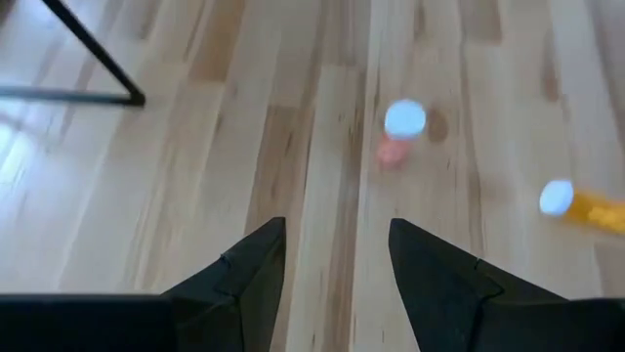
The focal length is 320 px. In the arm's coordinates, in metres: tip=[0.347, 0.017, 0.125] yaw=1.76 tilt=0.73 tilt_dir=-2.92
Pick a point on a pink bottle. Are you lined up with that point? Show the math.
Pink bottle: at (404, 121)
Going straight down, the gripper lands at: (335, 272)
Error right in the picture ≈ 0.048 m
Error up in the picture ≈ 0.090 m
Picture right, in the arm's axes = (cos(yaw), sin(yaw)) = (cos(1.76), sin(1.76)) = (-0.188, 0.982)
Picture up, in the arm's axes = (-sin(yaw), cos(yaw)) = (-0.982, -0.188)
Move = error right × picture right + error up × picture up = 0.048 × (-0.188, 0.982) + 0.090 × (-0.982, -0.188) = (-0.097, 0.030) m
Target = tip + move = (0.347, 0.017) + (-0.097, 0.030) = (0.250, 0.047) m
Length of the move = √((-0.097)² + 0.030²) = 0.102 m
Lined up (within 0.02 m)? 0.102 ≥ 0.02, so no
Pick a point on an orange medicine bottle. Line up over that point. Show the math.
Orange medicine bottle: at (582, 206)
Going straight down, the gripper lands at: (335, 272)
Error right in the picture ≈ 0.193 m
Error up in the picture ≈ 0.046 m
Picture right, in the arm's axes = (cos(yaw), sin(yaw)) = (cos(1.76), sin(1.76)) = (-0.188, 0.982)
Picture up, in the arm's axes = (-sin(yaw), cos(yaw)) = (-0.982, -0.188)
Move = error right × picture right + error up × picture up = 0.193 × (-0.188, 0.982) + 0.046 × (-0.982, -0.188) = (-0.081, 0.181) m
Target = tip + move = (0.347, 0.017) + (-0.081, 0.181) = (0.266, 0.198) m
Length of the move = √((-0.081)² + 0.181²) = 0.198 m
Lined up to begin with (within 0.02 m)? 0.198 ≥ 0.02, so no
